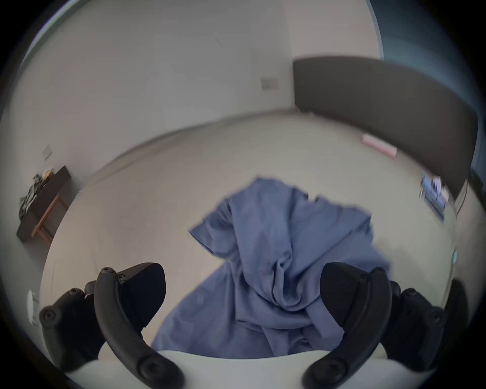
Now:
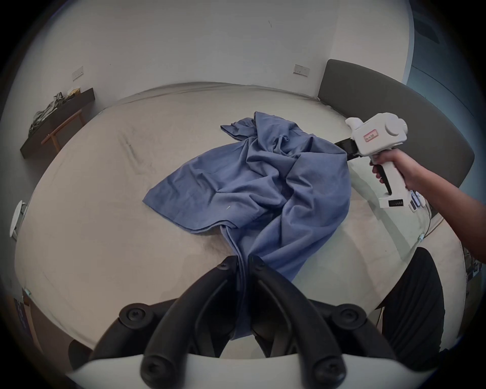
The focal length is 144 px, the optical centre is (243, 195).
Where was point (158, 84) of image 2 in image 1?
[125, 149]
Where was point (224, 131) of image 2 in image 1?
[195, 239]
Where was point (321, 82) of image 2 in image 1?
[293, 89]
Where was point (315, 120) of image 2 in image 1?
[310, 148]
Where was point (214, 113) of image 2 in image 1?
[179, 194]
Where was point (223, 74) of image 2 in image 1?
[188, 117]
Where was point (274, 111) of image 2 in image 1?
[256, 156]
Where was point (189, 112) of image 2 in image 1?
[151, 199]
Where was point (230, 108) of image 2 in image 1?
[200, 176]
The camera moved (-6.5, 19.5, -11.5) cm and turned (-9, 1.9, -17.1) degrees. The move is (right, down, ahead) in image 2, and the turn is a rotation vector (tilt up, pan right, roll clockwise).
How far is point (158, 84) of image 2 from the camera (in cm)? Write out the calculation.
In image 1: (125, 149)
Lens distortion: too large to triangulate
Depth by eye: about 85.0 cm
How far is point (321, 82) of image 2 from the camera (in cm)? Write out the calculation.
In image 1: (293, 89)
Lens distortion: too large to triangulate
Depth by eye: about 106.1 cm
